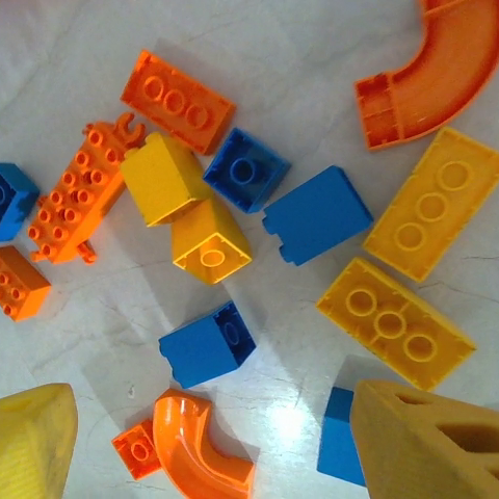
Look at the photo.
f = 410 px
**Question:** If the image were rotated a full 360 degrees, which side would the small blue brick at (6, 197) be on, left or right?
**Answer:** Left

**Question:** Suppose another picture is butted against this photo's left edge. Is the yellow block at (458, 171) nearer that shared border than the opposite edge?
**Answer:** No

**Question:** Project the centers of the small blue brick at (6, 197) and the blue lego at (318, 215) onto the image's horizontal axis. Which end of the resulting interval, left or right, comes from the small blue brick at (6, 197)?
**Answer:** Left

**Question:** Would the blue lego at (318, 215) take up less of the picture if it were relocated to the small blue brick at (6, 197)'s position?
**Answer:** Yes

**Question:** After rotating the frame by 180°, which direction from the yellow block at (458, 171), left or right, would you look to find the blue lego at (318, 215)?
**Answer:** Right

